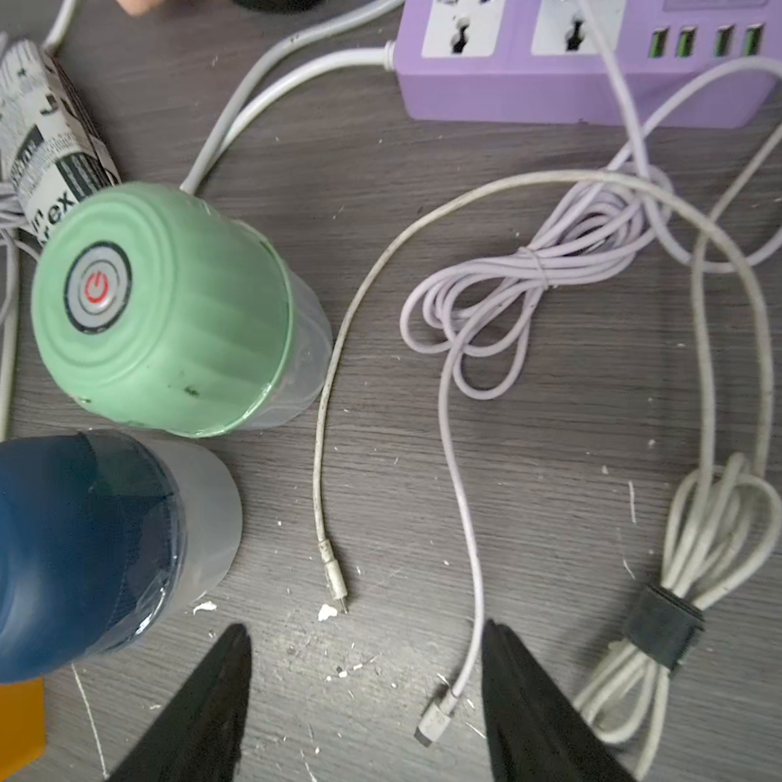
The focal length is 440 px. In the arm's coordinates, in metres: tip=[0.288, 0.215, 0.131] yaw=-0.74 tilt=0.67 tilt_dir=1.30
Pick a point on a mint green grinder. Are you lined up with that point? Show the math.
Mint green grinder: pixel (182, 327)
Spot straight below the gripper: (462, 542)
Gap right in the picture ≈ -0.067 m
Gap up in the picture ≈ 0.074 m
Picture right, in the arm's axes = (cos(yaw), sin(yaw)) = (cos(-0.74), sin(-0.74)) = (0.738, -0.674)
Picture up, in the arm's axes = (-sin(yaw), cos(yaw)) = (0.674, 0.738)
Move = gap right × picture right + gap up × picture up = -0.067 × (0.738, -0.674) + 0.074 × (0.674, 0.738) = (0.000, 0.100) m
New position = tip + move = (0.288, 0.215) + (0.000, 0.100) = (0.288, 0.315) m
Distance to move = √(0.000² + 0.100²) = 0.100 m
Lined up (within 0.02 m)? 0.100 ≥ 0.02, so no
